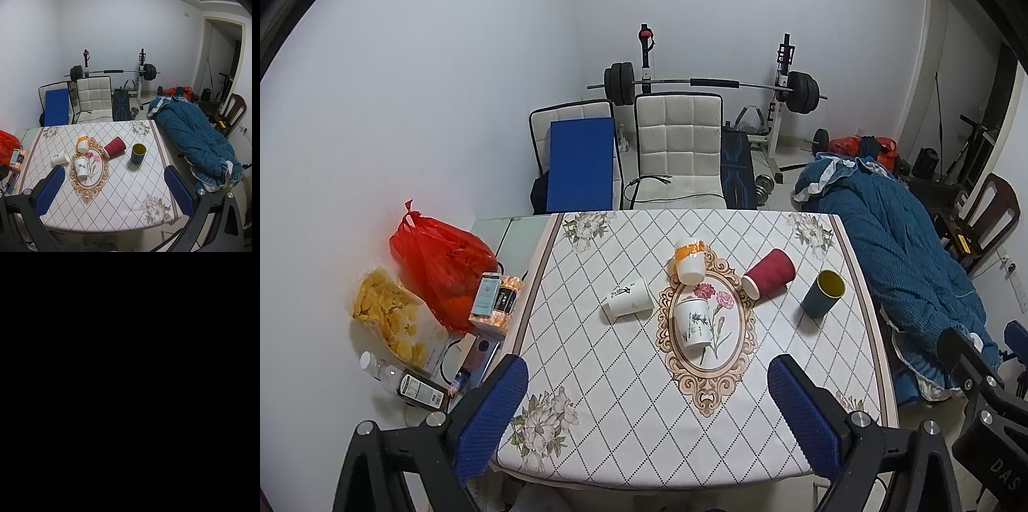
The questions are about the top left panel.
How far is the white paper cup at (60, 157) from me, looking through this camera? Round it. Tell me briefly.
About 0.6 meters from the camera.
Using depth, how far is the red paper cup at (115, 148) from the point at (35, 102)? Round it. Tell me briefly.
Roughly 1.2 meters in a straight line.
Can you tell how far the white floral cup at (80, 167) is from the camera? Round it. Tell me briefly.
It's 0.5 meters away.
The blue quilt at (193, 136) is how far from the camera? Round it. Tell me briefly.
Roughly 1.3 meters.
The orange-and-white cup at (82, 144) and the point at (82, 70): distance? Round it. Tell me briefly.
Best guess: 1.9 meters.
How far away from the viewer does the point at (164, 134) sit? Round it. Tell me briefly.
It's about 1.8 meters away.
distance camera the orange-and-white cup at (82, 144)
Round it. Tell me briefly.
0.6 meters, roughly.
